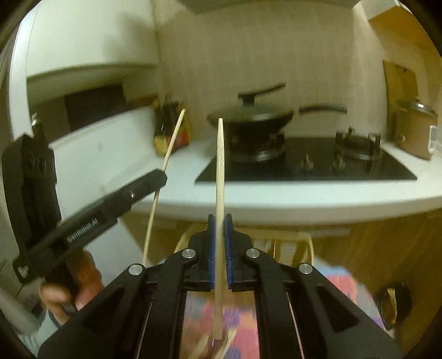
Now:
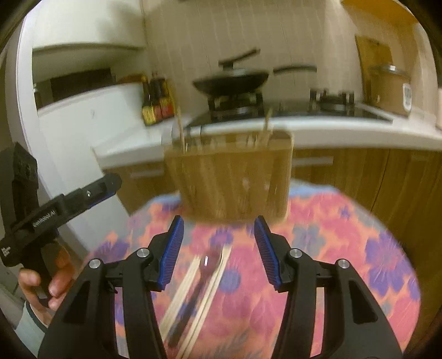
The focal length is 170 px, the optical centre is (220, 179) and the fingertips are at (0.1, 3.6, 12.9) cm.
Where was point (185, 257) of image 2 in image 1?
[196, 331]
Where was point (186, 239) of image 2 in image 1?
[197, 316]
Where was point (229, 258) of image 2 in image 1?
[234, 338]
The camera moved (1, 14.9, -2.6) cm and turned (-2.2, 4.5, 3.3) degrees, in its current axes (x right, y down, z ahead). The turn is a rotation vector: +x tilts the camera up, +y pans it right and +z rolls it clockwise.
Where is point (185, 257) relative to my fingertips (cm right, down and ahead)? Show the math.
Same point in image 1: (196, 331)
Lens distortion: too large to triangulate
Depth by eye ≈ 24.9 cm
Right of the camera ≈ -5.6 cm
Down from the camera ≈ 12.4 cm
From the fingertips = (right, down, depth) − fingertips = (-5.6, 12.4, 24.9) − (0.1, 3.6, 12.9) = (-5.7, 8.8, 12.0) cm
Between the fingers? no
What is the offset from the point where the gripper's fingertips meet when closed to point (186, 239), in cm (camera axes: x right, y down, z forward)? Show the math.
Same point in image 1: (197, 316)
Lens distortion: too large to triangulate
Depth by eye ≈ 28.1 cm
Right of the camera ≈ -5.9 cm
Down from the camera ≈ 10.5 cm
From the fingertips = (right, down, depth) − fingertips = (-5.9, 10.5, 28.1) − (0.1, 3.6, 12.9) = (-6.0, 6.9, 15.2) cm
Between the fingers? no
